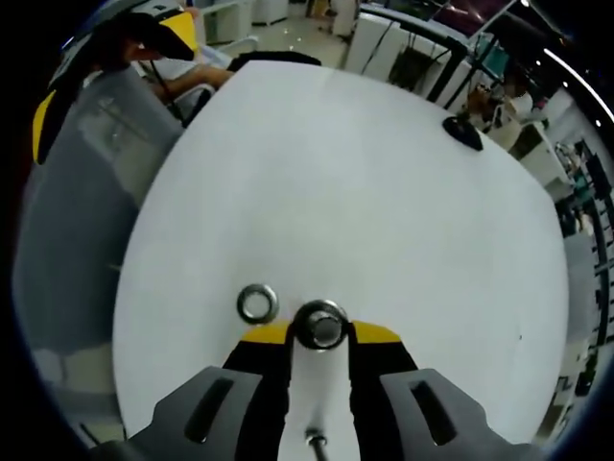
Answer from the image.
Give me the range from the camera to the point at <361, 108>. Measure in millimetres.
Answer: approximately 272 mm
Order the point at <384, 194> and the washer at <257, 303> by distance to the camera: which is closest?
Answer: the washer at <257, 303>
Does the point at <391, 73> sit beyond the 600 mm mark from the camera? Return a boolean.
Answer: true
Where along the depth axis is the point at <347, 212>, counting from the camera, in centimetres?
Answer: approximately 20.2 cm
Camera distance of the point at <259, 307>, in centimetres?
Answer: approximately 16.0 cm
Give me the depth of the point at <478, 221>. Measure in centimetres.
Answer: approximately 23.2 cm
